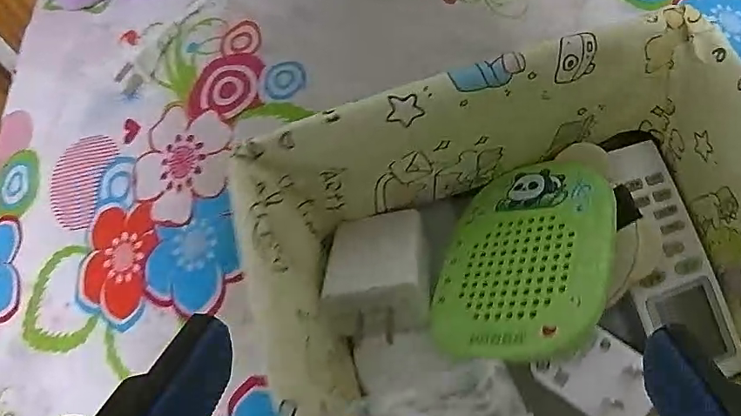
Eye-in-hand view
Edge to edge, the smaller white cube at x=377, y=265 spans 4.2 centimeters.
Measured from the camera, the white remote at x=682, y=292 is 21.4 centimeters away.
The z-distance from the camera to the smaller white cube at x=377, y=265 is 21.0 centimeters.
The white remote at x=682, y=292 lies at a distance from the smaller white cube at x=377, y=265 of about 13.3 centimeters.
